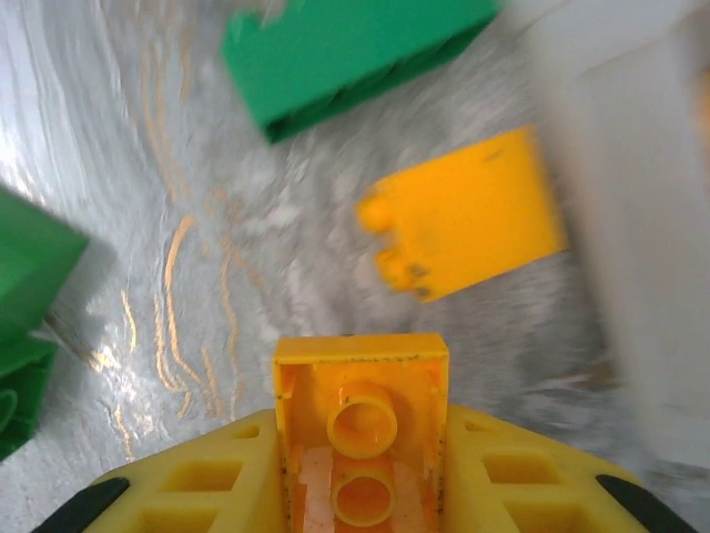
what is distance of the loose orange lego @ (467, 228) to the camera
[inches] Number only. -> 4.0
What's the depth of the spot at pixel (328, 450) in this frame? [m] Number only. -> 0.082
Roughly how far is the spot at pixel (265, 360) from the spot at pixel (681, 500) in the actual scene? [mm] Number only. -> 158
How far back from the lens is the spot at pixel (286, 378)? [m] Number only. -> 0.078
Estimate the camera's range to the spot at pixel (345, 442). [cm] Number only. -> 8.0
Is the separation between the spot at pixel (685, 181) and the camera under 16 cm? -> Yes
